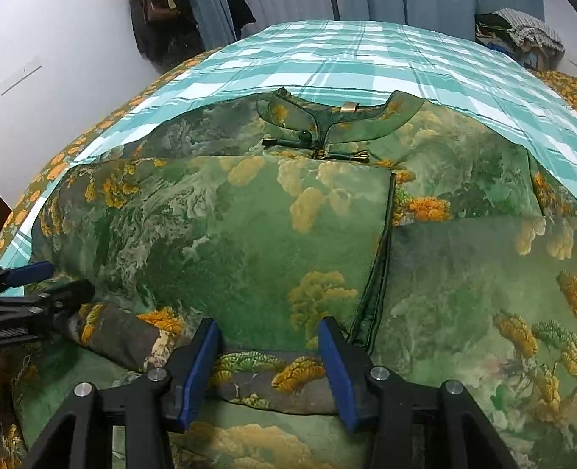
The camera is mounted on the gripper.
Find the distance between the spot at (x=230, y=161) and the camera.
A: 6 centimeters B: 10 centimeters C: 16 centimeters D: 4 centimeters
C: 16 centimeters
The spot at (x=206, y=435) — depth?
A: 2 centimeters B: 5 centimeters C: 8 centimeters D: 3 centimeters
C: 8 centimeters
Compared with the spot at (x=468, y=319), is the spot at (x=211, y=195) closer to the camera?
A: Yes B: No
B: No
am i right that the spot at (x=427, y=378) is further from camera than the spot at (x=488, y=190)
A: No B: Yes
A: No
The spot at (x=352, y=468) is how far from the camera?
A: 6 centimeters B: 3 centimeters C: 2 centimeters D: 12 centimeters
A: 6 centimeters
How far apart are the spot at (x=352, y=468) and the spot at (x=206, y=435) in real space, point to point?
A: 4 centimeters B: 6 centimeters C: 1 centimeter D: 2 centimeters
B: 6 centimeters
